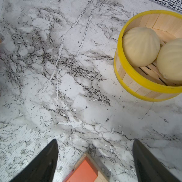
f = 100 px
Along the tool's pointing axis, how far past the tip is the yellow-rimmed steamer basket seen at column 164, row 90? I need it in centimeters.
8 cm.

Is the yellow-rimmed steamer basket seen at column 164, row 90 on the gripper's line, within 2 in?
No.

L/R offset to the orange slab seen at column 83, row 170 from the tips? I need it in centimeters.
2 cm left.

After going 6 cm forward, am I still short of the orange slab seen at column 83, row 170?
No.

